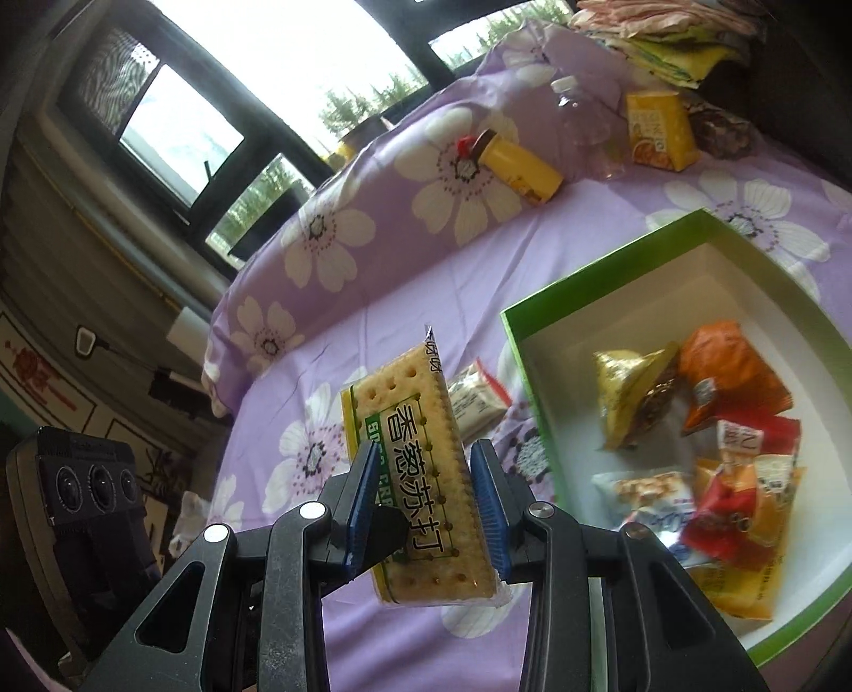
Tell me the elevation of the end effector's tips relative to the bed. 12.7 cm.
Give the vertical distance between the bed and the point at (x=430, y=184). 9.0 cm.
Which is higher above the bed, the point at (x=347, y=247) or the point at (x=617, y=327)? The point at (x=347, y=247).
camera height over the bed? 22.6 cm.
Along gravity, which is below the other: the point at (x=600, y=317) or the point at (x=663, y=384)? The point at (x=600, y=317).
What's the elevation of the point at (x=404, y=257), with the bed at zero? 1.6 cm.
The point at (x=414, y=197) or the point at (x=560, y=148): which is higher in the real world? The point at (x=414, y=197).
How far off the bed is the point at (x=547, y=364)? 0.0 cm.
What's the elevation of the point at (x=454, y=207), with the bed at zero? 3.9 cm.
